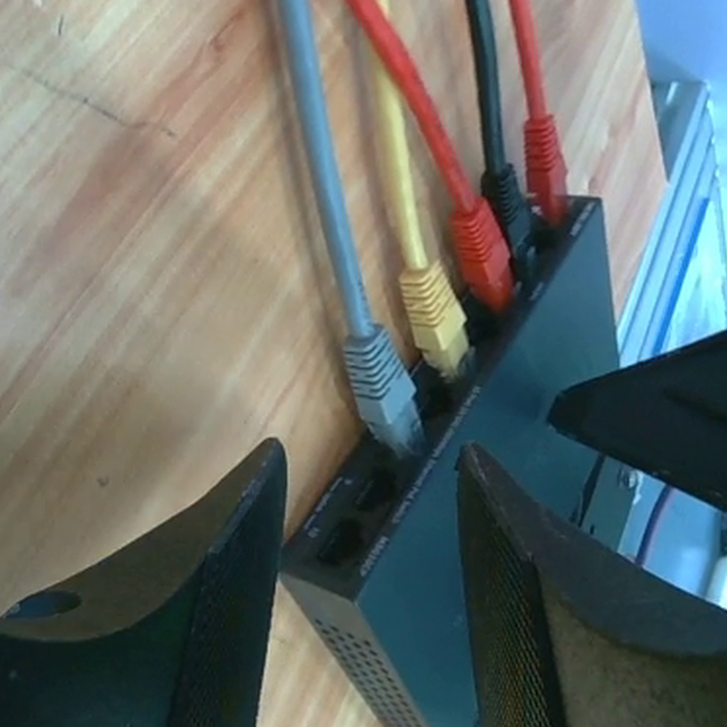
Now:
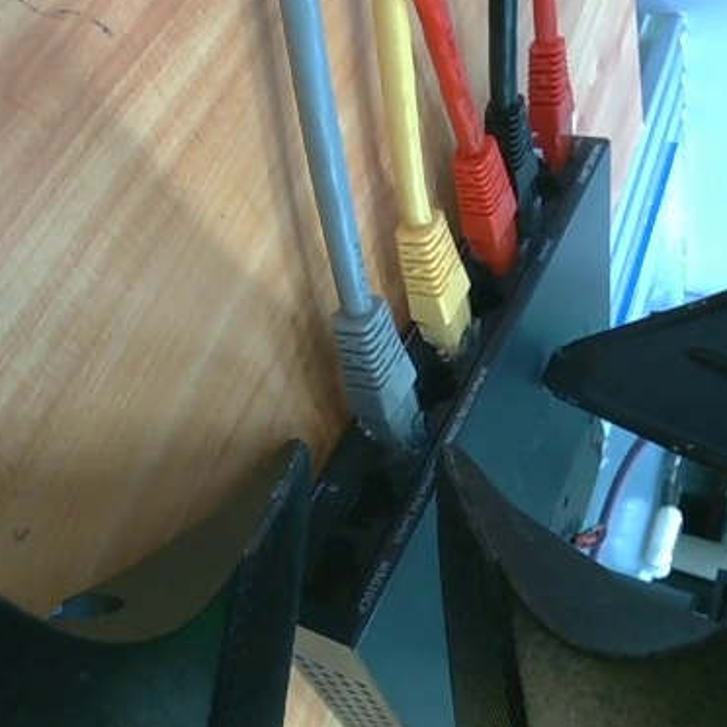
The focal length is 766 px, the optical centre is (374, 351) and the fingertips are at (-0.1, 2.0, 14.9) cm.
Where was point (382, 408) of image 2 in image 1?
[384, 414]
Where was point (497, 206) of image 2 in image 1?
[490, 254]
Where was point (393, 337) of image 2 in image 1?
[393, 357]
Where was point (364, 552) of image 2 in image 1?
[368, 530]
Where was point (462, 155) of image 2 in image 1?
[457, 213]
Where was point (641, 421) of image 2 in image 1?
[630, 453]
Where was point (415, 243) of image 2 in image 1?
[413, 283]
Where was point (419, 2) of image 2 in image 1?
[409, 99]
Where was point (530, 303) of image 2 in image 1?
[521, 336]
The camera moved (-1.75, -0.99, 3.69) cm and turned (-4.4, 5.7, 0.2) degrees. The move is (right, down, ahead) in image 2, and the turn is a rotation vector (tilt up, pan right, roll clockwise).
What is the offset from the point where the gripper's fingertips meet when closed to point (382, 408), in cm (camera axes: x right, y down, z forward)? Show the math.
In image 1: (384, 414)
Lens distortion: small
Without the rotation = (384, 414) rotated by (4.4, -5.7, -0.2) degrees = (308, 355)
Shift in x = 308 - 382 = -74 px
Pixels from centre = 308 - 374 = -66 px
Depth = (focal length · move right - pixels from centre · move ahead) / shift = (766 · (-1.75) - (-66) · 3.69) / (-74) = (-1340.5 - (-243.54)) / (-74) = -1096.96 / (-74) = 14.8 cm
Right of the camera = (x - centre x) · depth / focal length = (382 - 374) · 14.8 / 766 = 0.2 cm
Down from the camera = (y - centre y) · depth / focal length = (408 - 351) · 14.8 / 766 = 1.1 cm
Offset = (right, down, depth) - fingertips = (0.2, 1.1, 14.8) - (-0.1, 2.0, 14.9) = (0.3, -0.9, -0.1) cm
If I closed now, would that point be between the fingertips? maybe
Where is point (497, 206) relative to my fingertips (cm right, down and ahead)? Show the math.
In image 1: (490, 254)
Lens distortion: small
Without the rotation = (490, 254) rotated by (4.4, -5.7, -0.2) degrees = (413, 194)
Shift in x = 413 - 497 = -84 px
Pixels from centre = 413 - 374 = 39 px
Depth = (focal length · move right - pixels from centre · move ahead) / shift = (766 · (-1.75) - 39 · 3.69) / (-84) = (-1340.5 - 143.91) / (-84) = -1484.41 / (-84) = 17.7 cm
Right of the camera = (x - centre x) · depth / focal length = (497 - 374) · 17.7 / 766 = 2.8 cm
Down from the camera = (y - centre y) · depth / focal length = (206 - 351) · 17.7 / 766 = -3.4 cm
Offset = (right, down, depth) - fingertips = (2.8, -3.4, 17.7) - (-0.1, 2.0, 14.9) = (2.9, -5.4, 2.8) cm
If I closed now, would that point be between the fingertips? no
